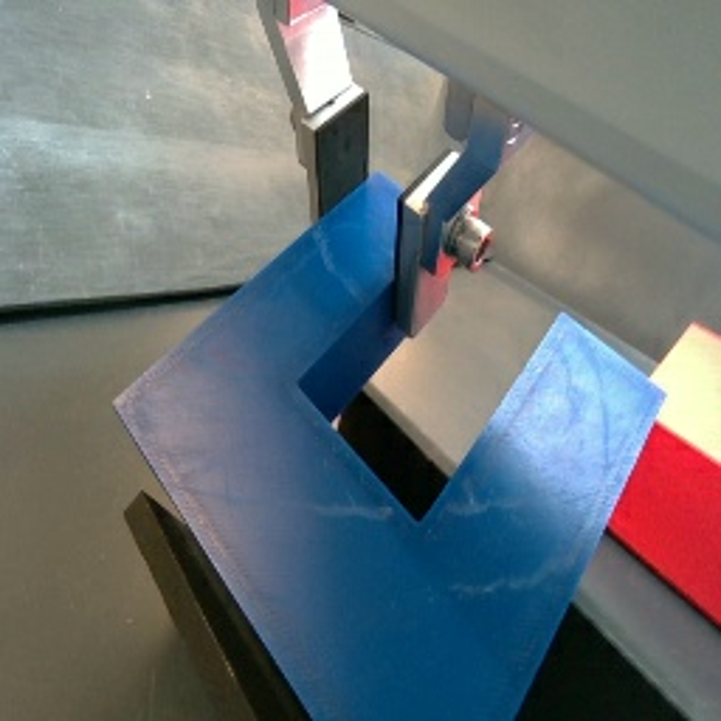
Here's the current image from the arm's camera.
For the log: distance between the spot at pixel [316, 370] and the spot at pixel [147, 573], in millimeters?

82 millimeters

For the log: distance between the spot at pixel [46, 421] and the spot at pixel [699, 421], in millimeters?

300 millimeters

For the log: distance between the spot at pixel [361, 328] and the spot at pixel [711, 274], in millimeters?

454 millimeters

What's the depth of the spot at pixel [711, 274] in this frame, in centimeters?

42 centimeters

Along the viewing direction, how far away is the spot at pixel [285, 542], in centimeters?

9 centimeters

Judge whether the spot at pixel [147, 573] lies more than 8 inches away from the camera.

no

